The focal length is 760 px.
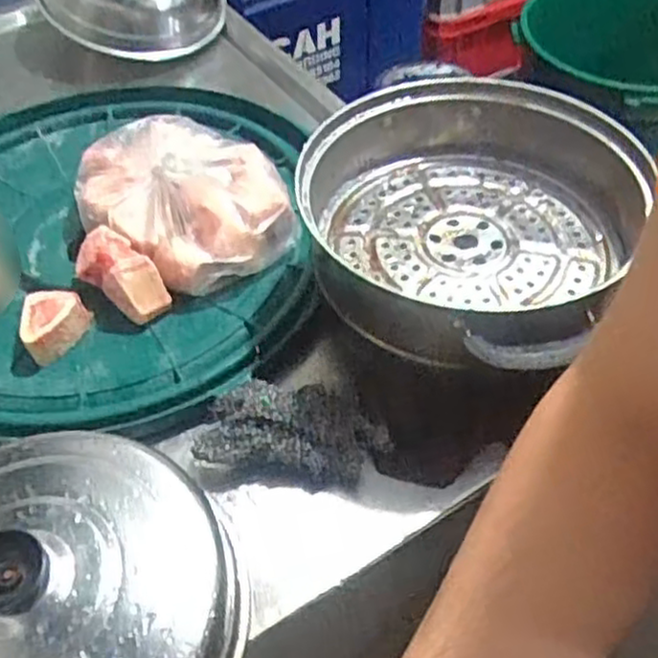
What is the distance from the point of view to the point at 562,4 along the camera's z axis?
1589mm

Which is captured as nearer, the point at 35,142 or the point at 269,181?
the point at 269,181

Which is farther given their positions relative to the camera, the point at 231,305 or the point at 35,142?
the point at 35,142

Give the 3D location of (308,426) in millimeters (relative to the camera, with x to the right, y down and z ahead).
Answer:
(-14, 67, 521)

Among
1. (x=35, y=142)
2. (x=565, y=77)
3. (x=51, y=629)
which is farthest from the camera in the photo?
(x=565, y=77)

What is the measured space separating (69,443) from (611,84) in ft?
4.97

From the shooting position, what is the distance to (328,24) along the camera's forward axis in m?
1.51

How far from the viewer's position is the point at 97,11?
37.35 inches

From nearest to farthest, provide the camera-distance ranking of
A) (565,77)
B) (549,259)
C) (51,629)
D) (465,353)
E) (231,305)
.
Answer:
(51,629), (465,353), (549,259), (231,305), (565,77)

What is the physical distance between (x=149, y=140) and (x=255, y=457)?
13.50 inches

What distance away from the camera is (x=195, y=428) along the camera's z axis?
0.54 meters

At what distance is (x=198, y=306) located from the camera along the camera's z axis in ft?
2.05

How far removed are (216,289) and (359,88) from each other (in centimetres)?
110.1

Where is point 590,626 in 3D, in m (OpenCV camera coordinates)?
(0.117, 0.134, 0.339)

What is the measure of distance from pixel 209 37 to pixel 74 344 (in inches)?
20.53

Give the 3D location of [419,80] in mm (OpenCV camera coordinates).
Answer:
(74, -201, 612)

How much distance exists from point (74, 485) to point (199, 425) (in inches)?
3.95

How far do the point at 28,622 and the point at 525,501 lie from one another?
0.904ft

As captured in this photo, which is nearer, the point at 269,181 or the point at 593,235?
the point at 593,235

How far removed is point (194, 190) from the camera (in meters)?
0.64

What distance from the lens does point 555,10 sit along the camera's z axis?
158.4 cm

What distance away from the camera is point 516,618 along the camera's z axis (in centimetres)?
33.8

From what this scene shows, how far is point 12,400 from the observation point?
0.58 metres
